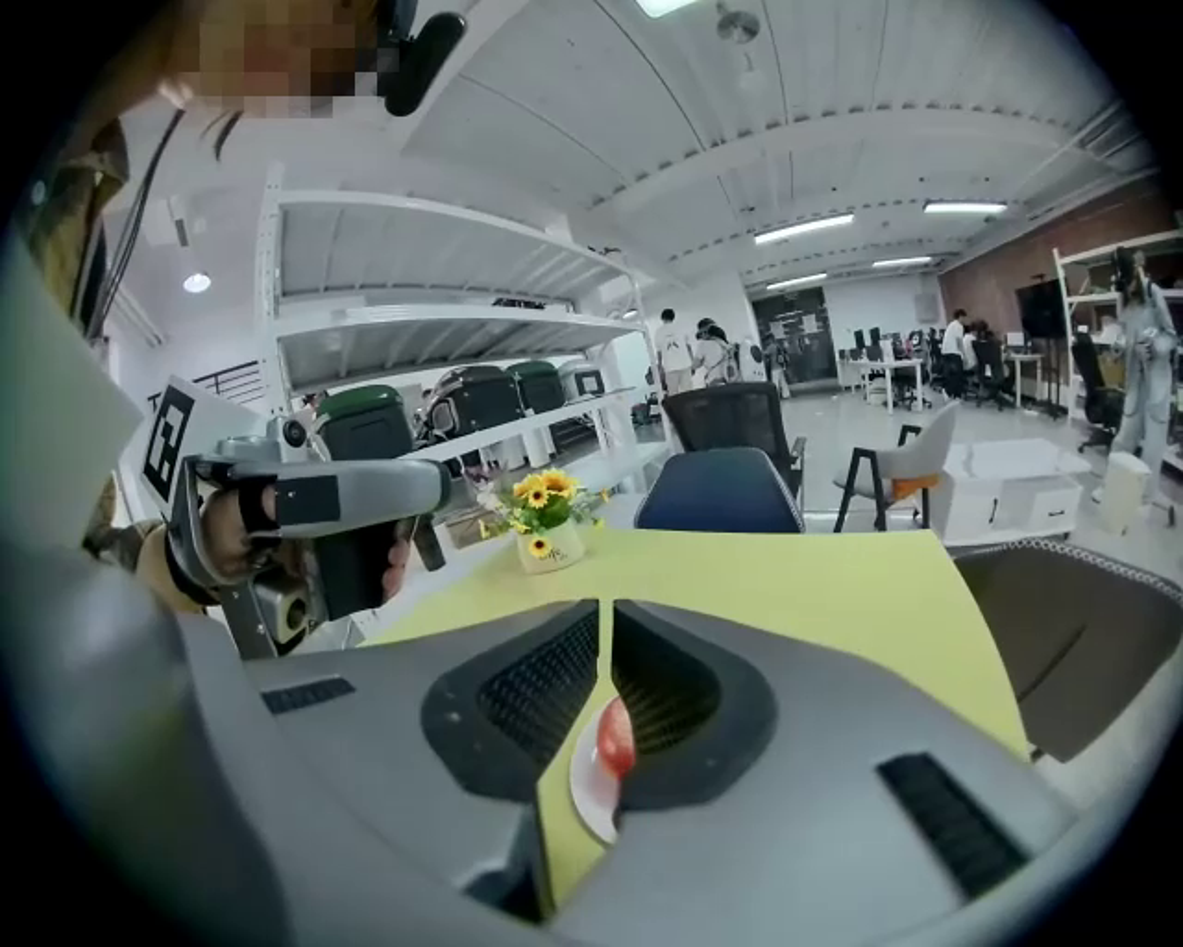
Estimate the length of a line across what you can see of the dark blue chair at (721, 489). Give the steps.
True span ≈ 37.0 cm
Edges: (652, 487), (789, 491)
Span in the image = sqrt((789 - 652)^2 + (491 - 487)^2) = 137 px
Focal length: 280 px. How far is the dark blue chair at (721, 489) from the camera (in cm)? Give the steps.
Depth = focal length * true span / span in the image = 280 * 37.0 / 137 = 75.6 cm
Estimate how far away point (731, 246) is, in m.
3.424
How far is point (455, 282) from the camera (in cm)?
126.4
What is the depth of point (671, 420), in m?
1.205
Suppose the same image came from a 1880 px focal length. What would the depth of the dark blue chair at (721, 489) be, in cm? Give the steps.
Depth = focal length * true span / span in the image = 1880 * 37.0 / 137 = 507.7 cm
